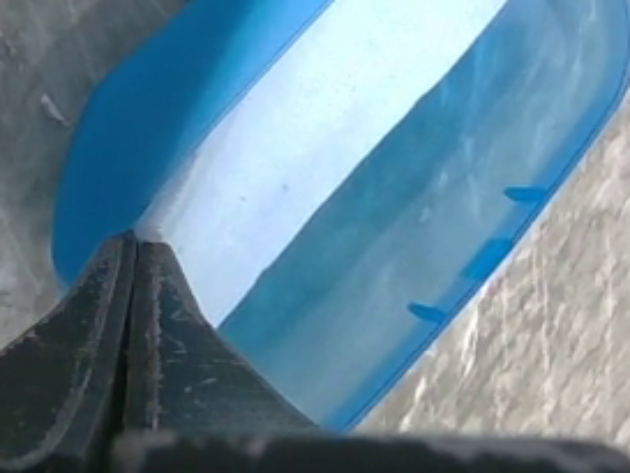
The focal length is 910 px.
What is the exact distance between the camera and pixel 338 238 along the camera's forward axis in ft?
0.77

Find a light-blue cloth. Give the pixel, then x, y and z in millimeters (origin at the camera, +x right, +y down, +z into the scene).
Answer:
(365, 102), at (11, -29, 200)

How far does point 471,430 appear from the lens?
306mm

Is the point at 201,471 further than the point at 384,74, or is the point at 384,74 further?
the point at 384,74

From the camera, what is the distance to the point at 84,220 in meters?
0.15

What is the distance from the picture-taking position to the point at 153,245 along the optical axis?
13.7cm

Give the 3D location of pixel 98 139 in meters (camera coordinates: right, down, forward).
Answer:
(-0.039, -0.017, 0.157)

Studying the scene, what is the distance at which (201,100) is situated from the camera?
15.2 centimetres

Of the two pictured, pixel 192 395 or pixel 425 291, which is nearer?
pixel 192 395

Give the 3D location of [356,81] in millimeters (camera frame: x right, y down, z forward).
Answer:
(9, -33, 195)

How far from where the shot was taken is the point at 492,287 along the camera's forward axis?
0.955 feet

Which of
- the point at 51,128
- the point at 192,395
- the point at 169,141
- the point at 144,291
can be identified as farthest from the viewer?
the point at 51,128

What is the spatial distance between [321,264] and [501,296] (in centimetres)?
8.5

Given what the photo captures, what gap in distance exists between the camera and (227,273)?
19.1 cm

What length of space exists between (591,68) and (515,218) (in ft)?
0.15

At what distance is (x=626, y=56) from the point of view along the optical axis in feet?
0.81

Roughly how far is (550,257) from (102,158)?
189mm

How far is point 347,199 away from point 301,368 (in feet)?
0.14
